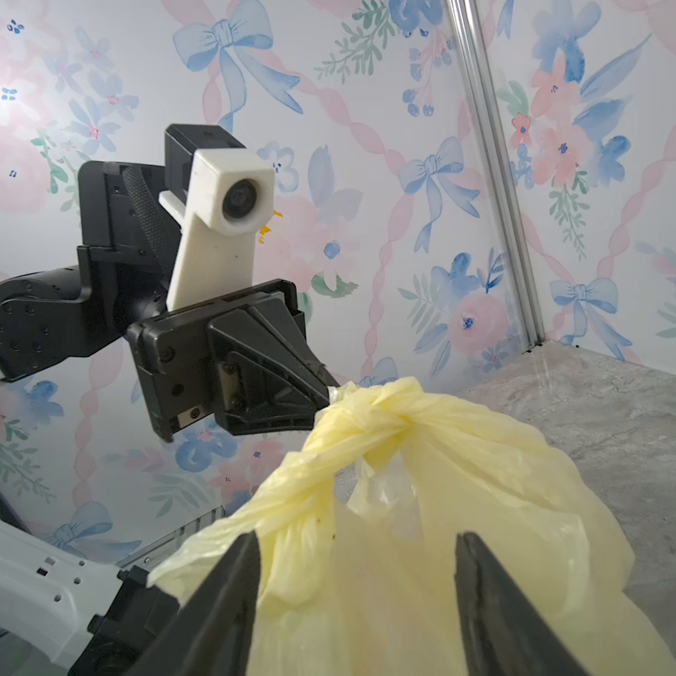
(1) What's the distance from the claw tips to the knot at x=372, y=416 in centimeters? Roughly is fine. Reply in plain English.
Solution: The distance from the fingertips to the knot at x=372, y=416 is 5 cm.
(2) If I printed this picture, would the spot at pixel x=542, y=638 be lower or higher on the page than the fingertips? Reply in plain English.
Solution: In the picture, the spot at pixel x=542, y=638 appears lower than the fingertips.
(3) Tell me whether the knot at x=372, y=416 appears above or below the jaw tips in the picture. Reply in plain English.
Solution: The knot at x=372, y=416 appears above the jaw tips in the picture.
